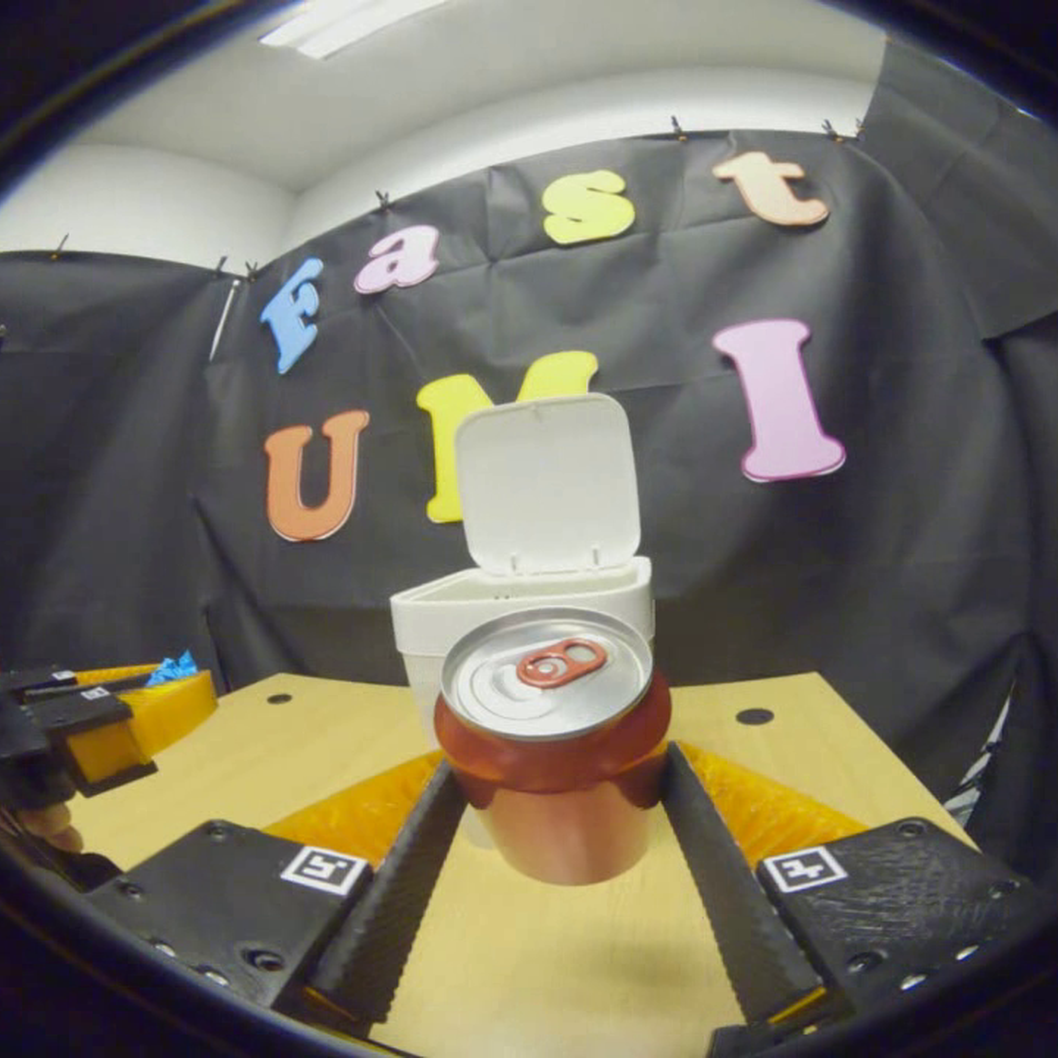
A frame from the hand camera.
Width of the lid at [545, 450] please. To fit around the lid at [545, 450], the fingers should spread 7.2 inches.
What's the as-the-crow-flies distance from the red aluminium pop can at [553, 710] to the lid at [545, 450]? The segment joining the red aluminium pop can at [553, 710] and the lid at [545, 450] has a length of 15.5 inches.
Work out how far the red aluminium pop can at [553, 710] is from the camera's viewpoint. Relative to the camera, the red aluminium pop can at [553, 710] sits at a depth of 4.1 inches.
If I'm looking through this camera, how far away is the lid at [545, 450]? The distance from the camera to the lid at [545, 450] is 18.3 inches.
